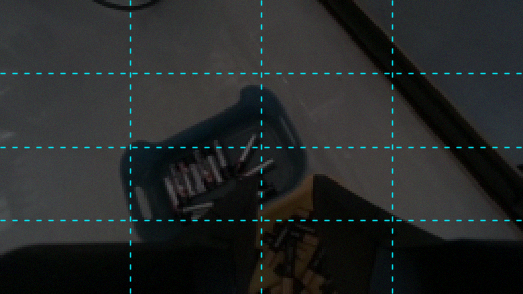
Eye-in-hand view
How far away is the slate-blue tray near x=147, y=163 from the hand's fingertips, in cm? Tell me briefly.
Roughly 20.2 centimetres.
